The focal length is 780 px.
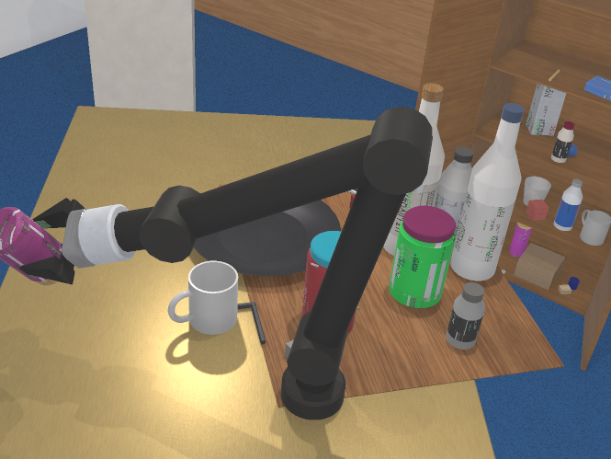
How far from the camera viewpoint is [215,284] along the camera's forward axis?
1.18 metres

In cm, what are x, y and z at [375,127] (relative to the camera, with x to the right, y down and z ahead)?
(7.3, -10.7, 81.5)

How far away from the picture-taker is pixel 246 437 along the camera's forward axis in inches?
39.53

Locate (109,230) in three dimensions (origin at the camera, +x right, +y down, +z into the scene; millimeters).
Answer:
(-235, 1, 937)

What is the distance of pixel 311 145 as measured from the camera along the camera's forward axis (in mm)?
1597

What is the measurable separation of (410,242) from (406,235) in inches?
0.48

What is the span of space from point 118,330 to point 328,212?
431 mm

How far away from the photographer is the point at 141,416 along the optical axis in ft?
3.34

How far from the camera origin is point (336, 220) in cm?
135.5

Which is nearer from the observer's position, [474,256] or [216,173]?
[474,256]

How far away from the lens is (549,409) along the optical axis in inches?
88.56

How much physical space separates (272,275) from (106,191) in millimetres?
390

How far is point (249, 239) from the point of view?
132.5cm

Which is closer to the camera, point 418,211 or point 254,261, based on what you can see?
point 418,211

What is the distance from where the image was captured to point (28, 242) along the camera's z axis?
968 mm

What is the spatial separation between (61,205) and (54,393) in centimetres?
25.3

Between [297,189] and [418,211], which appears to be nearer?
[297,189]

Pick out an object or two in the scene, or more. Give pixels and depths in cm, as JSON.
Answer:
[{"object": "jar", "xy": [422, 257], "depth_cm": 115.4}, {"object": "bottle", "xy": [466, 316], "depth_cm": 111.9}, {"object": "mug", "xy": [209, 304], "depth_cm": 111.1}, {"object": "hex key", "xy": [255, 318], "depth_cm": 116.7}]
